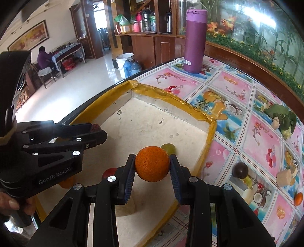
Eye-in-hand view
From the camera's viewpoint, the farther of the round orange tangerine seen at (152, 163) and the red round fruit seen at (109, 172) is the red round fruit.
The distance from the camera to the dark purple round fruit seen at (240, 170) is 12.6cm.
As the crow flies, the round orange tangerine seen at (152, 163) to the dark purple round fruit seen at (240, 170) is 13.7cm.
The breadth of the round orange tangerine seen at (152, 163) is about 3.1cm.
